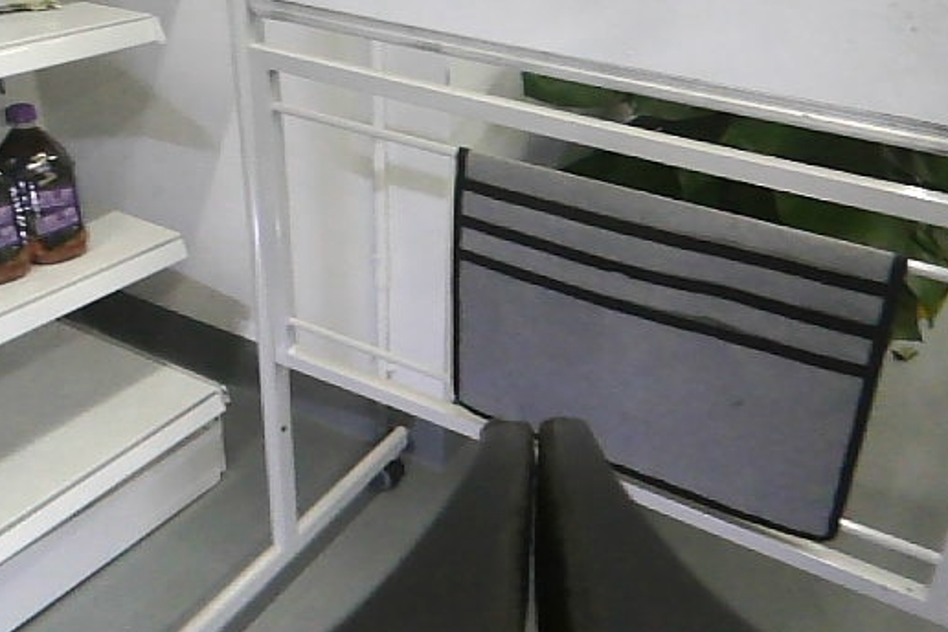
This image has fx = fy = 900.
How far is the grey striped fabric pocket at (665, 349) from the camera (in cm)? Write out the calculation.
True size ≈ 38.7 cm
Edges: (454, 298), (870, 400)
Size in the image = √((870 - 454)² + (400 - 298)²) = 428 px
Depth = focal length · true size / size in the image = 900 · 38.7 / 428 = 81.4 cm
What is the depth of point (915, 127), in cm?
64.0
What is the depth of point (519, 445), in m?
0.107
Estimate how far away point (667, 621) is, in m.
0.072
